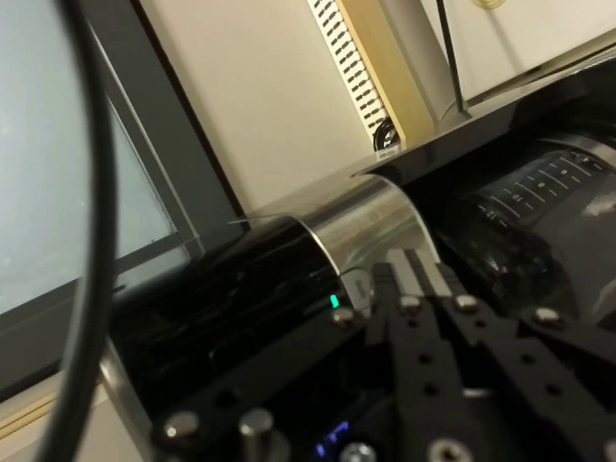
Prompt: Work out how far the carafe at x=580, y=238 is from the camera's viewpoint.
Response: approx. 9.6 inches

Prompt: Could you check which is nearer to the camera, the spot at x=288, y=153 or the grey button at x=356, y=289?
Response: the grey button at x=356, y=289

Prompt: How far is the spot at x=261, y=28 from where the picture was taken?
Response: approx. 23.2 inches

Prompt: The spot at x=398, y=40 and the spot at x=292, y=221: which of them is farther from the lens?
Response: the spot at x=398, y=40

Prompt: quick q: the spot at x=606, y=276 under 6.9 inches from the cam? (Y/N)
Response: N

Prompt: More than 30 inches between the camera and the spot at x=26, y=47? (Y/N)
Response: N

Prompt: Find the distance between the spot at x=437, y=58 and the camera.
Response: approx. 24.3 inches

